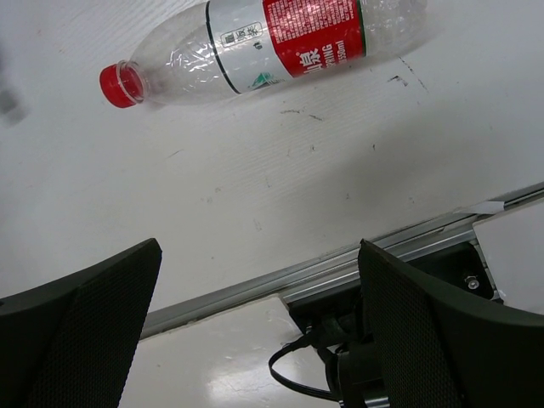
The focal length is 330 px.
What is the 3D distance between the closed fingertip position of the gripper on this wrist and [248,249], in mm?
199

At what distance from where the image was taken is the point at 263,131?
28.8 cm

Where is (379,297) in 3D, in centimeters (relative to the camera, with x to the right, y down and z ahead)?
(3.9, 3.2, 12.0)

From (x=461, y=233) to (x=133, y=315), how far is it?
0.950 feet

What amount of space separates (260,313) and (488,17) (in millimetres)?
337

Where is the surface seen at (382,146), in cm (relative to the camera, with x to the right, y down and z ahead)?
(9.3, -5.2, 27.8)

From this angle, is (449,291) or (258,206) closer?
(449,291)

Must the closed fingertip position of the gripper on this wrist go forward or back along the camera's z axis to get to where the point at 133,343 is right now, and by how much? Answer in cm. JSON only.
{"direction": "back", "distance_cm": 2.6}

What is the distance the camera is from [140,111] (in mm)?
297

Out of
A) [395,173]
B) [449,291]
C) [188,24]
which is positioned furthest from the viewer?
[395,173]

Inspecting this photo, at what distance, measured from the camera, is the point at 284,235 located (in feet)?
1.088

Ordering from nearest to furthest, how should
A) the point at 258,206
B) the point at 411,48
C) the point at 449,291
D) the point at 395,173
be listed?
1. the point at 449,291
2. the point at 411,48
3. the point at 395,173
4. the point at 258,206

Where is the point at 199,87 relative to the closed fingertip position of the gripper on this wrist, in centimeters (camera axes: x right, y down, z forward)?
(-4.4, -10.0, 8.0)

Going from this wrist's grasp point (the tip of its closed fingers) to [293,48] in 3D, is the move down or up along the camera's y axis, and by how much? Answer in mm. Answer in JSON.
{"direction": "up", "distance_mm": 114}

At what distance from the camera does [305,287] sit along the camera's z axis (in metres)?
0.361

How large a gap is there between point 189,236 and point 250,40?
0.212 meters

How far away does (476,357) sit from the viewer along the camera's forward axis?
6.4 centimetres

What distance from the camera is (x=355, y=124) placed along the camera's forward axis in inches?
10.76

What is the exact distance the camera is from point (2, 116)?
0.319 metres

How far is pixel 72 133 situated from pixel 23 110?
5.0cm

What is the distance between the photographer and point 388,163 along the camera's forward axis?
0.284 m

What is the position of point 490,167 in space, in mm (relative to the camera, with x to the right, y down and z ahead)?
(180, -34, 273)

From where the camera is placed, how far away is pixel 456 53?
0.786ft

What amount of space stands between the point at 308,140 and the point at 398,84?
0.082 meters

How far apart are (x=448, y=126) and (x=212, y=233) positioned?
0.775ft

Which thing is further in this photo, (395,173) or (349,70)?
(395,173)

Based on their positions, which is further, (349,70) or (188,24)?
(349,70)
